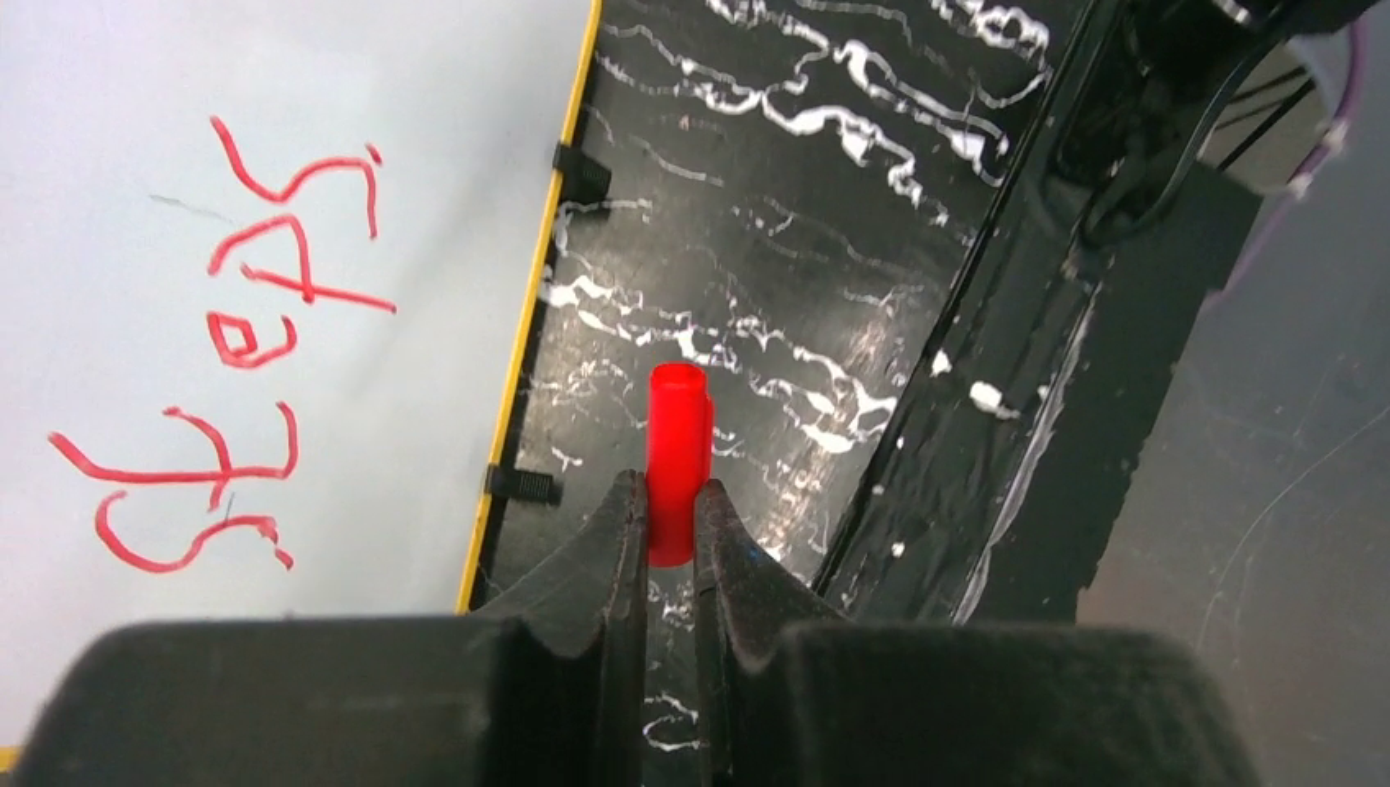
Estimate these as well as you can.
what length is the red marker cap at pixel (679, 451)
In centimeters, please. ~4 cm
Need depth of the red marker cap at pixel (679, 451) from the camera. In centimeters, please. ~14 cm
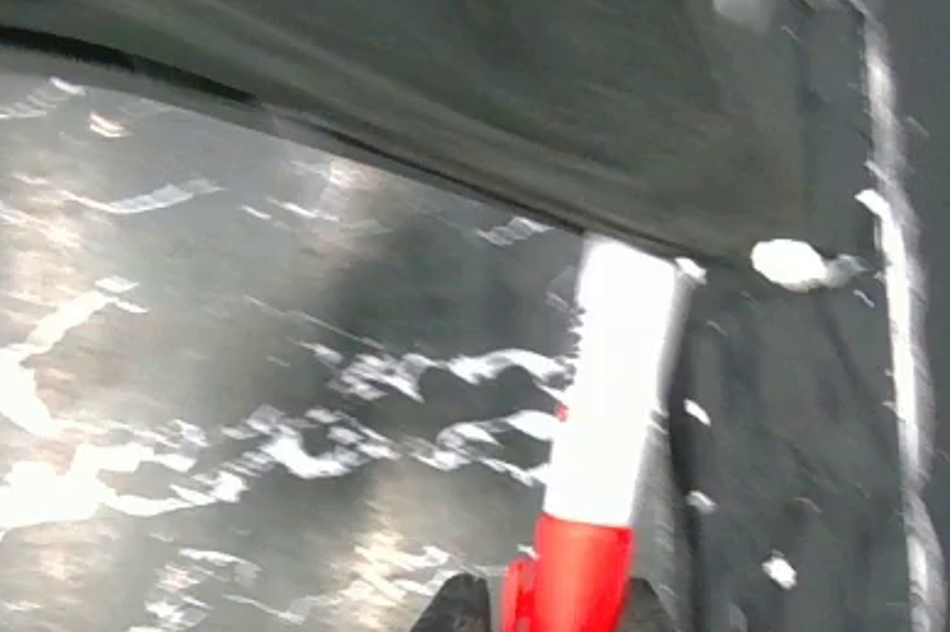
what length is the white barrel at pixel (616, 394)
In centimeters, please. ~3 cm
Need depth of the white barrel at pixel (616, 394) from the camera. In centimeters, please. ~12 cm
